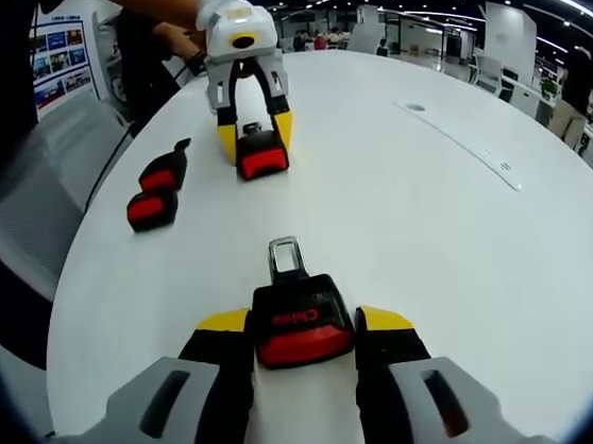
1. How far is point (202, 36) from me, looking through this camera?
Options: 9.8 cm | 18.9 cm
18.9 cm
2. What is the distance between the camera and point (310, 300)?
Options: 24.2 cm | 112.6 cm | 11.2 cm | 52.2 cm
11.2 cm
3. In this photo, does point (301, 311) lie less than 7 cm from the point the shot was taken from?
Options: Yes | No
No
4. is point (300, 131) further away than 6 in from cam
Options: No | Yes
Yes
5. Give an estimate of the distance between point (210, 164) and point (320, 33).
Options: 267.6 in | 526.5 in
267.6 in
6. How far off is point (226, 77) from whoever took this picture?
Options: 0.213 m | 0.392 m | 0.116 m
0.213 m
